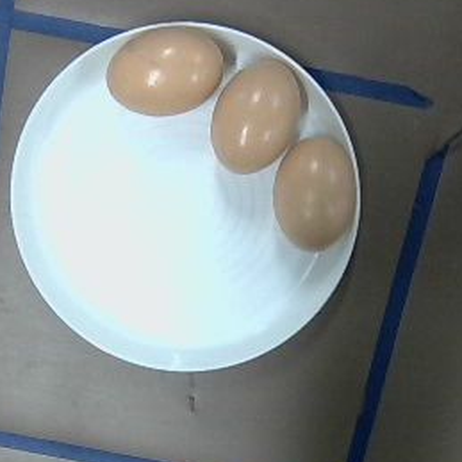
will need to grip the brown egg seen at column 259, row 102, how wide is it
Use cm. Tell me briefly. 5.4 centimetres, roughly.
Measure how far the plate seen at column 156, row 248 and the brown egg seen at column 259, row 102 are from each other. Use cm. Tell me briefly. About 10.1 centimetres apart.
